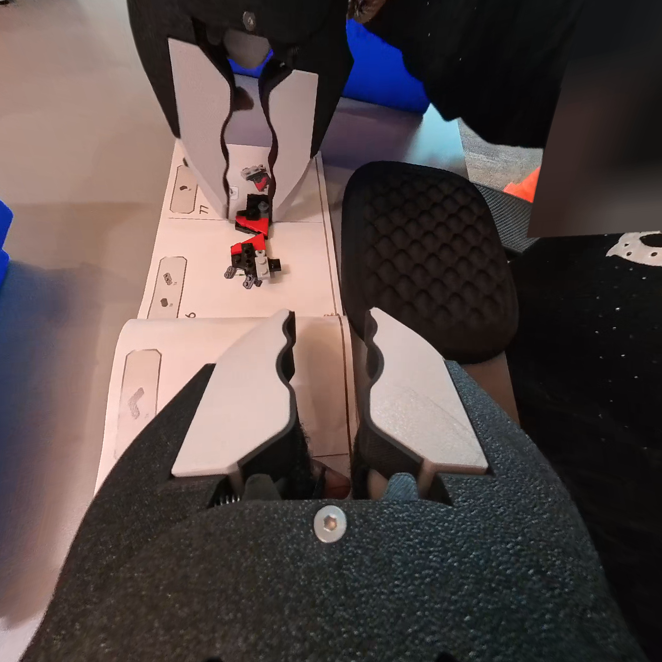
**Question:** Find the depth of the curled booklet page @ (214, 333). Don't use digits.
**Answer:** Seventeen centimetres

**Question:** More than 10 centimetres between the camera and pixel (443, 418)? (yes/no)
**Answer:** No

**Question:** 30 centimetres — is the assembly @ (250, 261) closer than that to the camera? (yes/no)
**Answer:** Yes

**Question:** which of pixel (479, 292) and pixel (447, 523) does the camera see from farther away
**Answer:** Pixel (479, 292)

